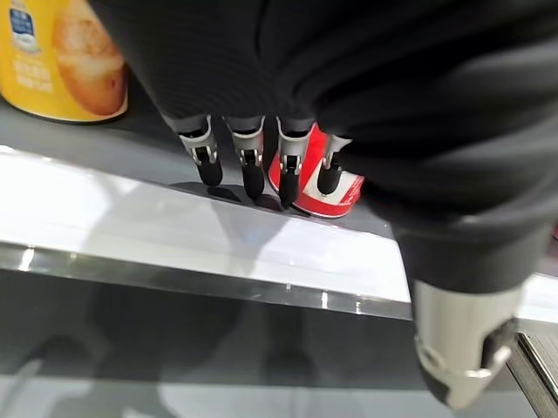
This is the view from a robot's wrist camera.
Going by depth from the camera, is the spot at pixel (248,149) the nearer one relative to the spot at pixel (132,232)? (Y/N)
N
Going by depth from the camera, is the spot at pixel (46,88) the nearer one relative to the spot at pixel (398,237)? (Y/N)
N
Going by depth from the camera, is the spot at pixel (200,14) the nearer one relative to the spot at pixel (30,114)? (Y/N)
Y
distance from camera to the spot at pixel (92,181)?
around 4.6 inches
Roughly how far is the spot at pixel (92,181) from the spot at pixel (132,232) in the actual scene?
around 1.1 inches
What is the direct line distance between the spot at pixel (398,237) and the spot at pixel (248,149)?
around 4.1 inches
